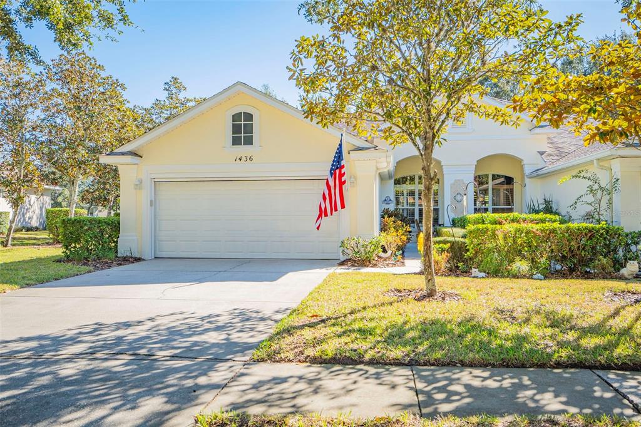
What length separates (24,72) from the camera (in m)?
16.6

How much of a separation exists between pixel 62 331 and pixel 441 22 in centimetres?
663

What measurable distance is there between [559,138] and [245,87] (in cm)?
1464

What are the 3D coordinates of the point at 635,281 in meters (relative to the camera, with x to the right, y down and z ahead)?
(5.85, 1.26, 7.79)

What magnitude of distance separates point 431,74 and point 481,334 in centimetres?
405

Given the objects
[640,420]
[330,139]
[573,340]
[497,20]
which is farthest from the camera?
[330,139]

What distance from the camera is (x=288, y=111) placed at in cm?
1143

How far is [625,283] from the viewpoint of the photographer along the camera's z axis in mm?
7426

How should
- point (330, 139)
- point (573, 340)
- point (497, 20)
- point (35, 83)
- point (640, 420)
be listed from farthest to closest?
point (35, 83)
point (330, 139)
point (497, 20)
point (573, 340)
point (640, 420)

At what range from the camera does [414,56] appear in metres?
6.58

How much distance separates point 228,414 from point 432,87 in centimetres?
495

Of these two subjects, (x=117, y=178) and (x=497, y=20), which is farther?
(x=117, y=178)

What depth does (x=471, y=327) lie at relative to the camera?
4.84 meters

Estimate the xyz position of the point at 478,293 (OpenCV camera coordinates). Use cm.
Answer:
(252, 128, 667)

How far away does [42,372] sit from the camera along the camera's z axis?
12.6 ft

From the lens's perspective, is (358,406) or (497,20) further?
(497,20)

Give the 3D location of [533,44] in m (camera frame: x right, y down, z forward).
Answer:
(2.87, -2.28, 5.64)

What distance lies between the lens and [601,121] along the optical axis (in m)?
5.47

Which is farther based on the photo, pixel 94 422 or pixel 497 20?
pixel 497 20

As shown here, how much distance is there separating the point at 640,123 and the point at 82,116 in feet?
58.6

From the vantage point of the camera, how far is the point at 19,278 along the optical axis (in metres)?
8.56

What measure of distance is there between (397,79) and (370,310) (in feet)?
11.7

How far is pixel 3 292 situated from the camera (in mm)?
7449
